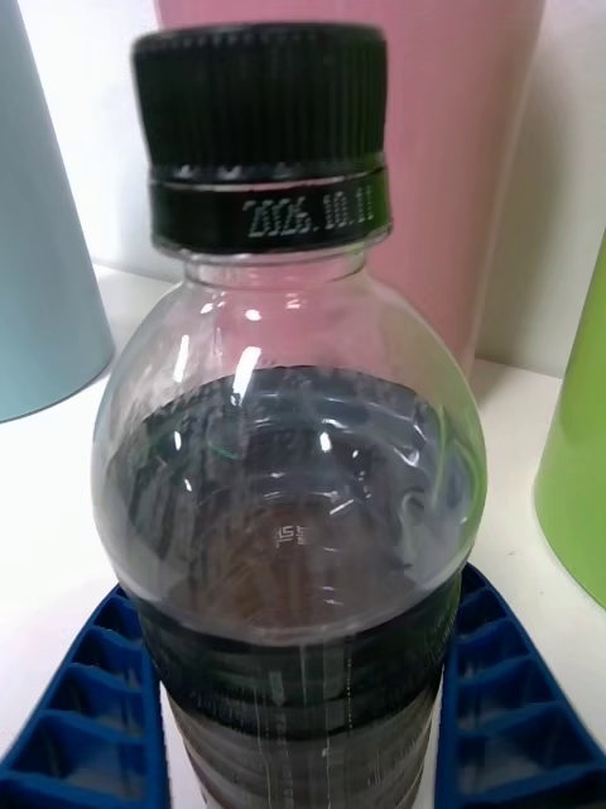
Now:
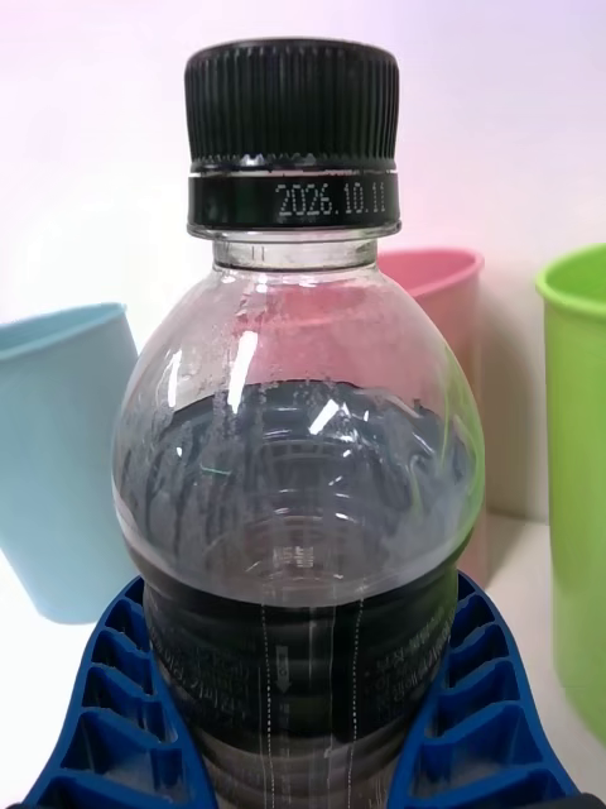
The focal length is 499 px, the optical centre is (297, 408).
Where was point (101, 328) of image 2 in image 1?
out of view
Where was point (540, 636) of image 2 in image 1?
[522, 480]
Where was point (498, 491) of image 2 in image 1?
[485, 328]
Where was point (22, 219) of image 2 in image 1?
out of view
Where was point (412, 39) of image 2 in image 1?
out of view
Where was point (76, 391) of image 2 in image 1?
out of view
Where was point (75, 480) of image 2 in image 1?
out of view
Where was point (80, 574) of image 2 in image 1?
out of view
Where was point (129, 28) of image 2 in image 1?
out of view
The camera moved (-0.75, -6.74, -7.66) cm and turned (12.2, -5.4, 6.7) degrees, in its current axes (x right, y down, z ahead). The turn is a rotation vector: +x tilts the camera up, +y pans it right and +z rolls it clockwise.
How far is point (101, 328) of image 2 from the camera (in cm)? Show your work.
Same point in image 1: out of view, so can't triangulate
Depth by eye ≈ 34.5 cm
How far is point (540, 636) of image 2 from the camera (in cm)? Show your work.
Same point in image 1: (522, 480)
Lens distortion: small
Without the rotation = (522, 480) rotated by (-12.2, 5.4, -6.7) degrees = (609, 567)
Parallax in x = 609 - 540 = 69 px
Pixels from centre = 609 - 297 = 312 px
Depth = (focal length * move right - pixels from centre * move ahead) / parallax = (499 * (-0.75) - 312 * (-7.66)) / 69 = (-374.25 - (-2389.92)) / 69 = 2015.67 / 69 = 29.2 cm
